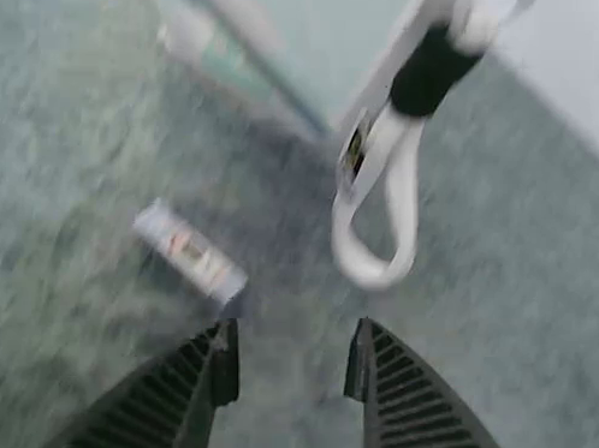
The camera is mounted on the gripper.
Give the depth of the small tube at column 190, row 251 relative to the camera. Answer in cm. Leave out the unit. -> 26.2
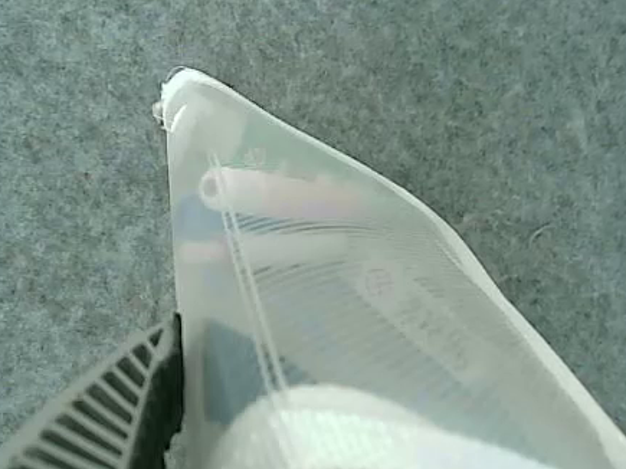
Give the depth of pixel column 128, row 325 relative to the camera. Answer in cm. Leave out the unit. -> 24.3
